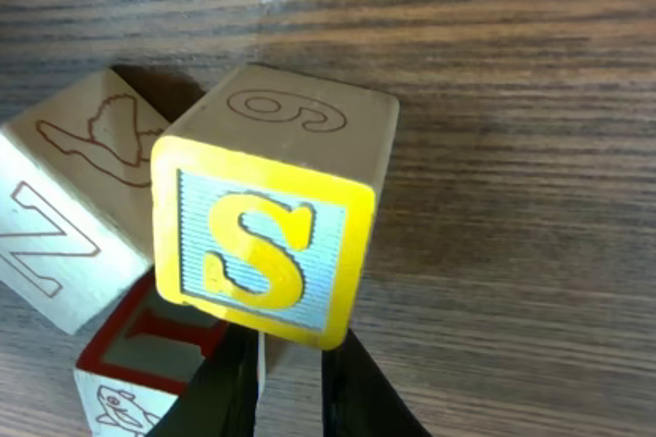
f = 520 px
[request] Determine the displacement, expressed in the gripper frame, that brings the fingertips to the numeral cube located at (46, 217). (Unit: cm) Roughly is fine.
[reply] left: 4, up: 3 and back: 1
